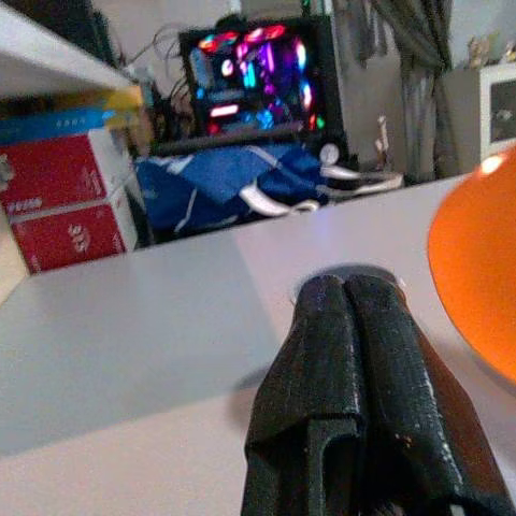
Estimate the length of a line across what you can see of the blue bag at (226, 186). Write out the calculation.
Actual size ≈ 34.7 cm
Endpoints: (144, 197), (319, 174)
Size in pixels = √((319 − 144)² + (197 − 174)²) = 177 px
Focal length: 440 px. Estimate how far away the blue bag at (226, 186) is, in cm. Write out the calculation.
Distance from the camera = focal length × actual size / size in pixels = 440 × 34.7 / 177 = 86.3 cm
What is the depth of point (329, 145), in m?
1.016
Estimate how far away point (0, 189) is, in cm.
63.5
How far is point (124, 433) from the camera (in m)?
0.313
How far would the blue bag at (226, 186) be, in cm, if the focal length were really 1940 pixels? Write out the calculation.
Distance from the camera = focal length × actual size / size in pixels = 1940 × 34.7 / 177 = 380.3 cm
